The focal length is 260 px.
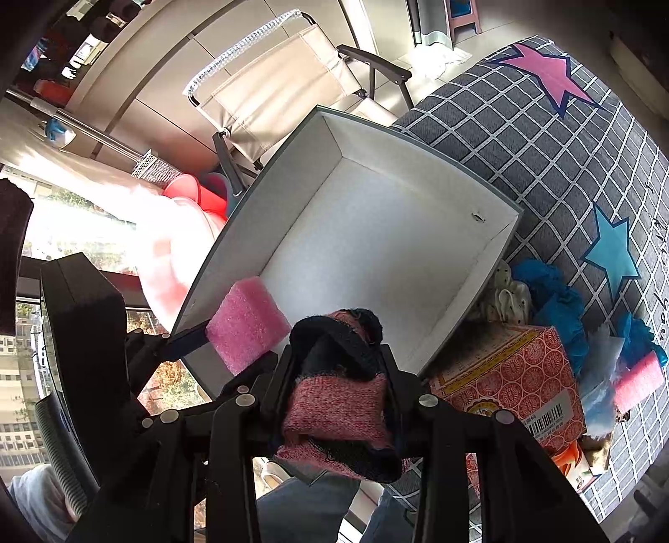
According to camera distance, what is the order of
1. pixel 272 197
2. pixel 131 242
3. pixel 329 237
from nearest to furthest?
pixel 272 197 → pixel 329 237 → pixel 131 242

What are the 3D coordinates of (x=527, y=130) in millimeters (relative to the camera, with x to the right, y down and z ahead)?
(253, -206, 226)

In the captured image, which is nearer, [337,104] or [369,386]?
[369,386]

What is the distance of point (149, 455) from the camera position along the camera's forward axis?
0.047 m

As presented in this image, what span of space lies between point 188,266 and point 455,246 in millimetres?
717

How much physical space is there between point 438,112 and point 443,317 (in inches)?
10.08

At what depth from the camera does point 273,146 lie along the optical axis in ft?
2.225

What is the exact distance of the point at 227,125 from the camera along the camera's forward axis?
1.843 ft

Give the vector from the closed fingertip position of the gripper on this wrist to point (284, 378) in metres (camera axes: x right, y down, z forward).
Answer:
(-0.020, -0.003, -0.043)

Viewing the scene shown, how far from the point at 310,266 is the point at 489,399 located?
0.755ft

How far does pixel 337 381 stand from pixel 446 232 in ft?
0.728

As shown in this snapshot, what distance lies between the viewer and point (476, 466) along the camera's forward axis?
0.095 meters

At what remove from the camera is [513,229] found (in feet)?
0.496

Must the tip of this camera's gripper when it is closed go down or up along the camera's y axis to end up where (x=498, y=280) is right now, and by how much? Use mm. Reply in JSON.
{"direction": "up", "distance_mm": 41}

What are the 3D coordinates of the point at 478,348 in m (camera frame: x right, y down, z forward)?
(0.096, 0.043, 0.153)

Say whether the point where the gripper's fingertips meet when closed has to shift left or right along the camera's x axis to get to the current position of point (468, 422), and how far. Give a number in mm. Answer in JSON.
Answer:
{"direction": "right", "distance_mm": 42}

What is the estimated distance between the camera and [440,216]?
0.823ft

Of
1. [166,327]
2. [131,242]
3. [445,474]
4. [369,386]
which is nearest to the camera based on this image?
[445,474]

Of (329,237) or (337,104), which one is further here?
(337,104)

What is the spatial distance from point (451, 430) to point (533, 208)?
287 millimetres

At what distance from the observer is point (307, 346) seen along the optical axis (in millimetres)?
102

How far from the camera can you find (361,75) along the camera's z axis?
91.3 centimetres

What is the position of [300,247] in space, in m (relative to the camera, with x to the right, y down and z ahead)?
(-0.043, -0.043, 0.296)

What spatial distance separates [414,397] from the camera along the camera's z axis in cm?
7.9

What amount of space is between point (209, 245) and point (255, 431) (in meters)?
0.549

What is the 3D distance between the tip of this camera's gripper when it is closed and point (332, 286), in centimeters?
15.5

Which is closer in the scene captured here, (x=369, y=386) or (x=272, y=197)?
(x=369, y=386)
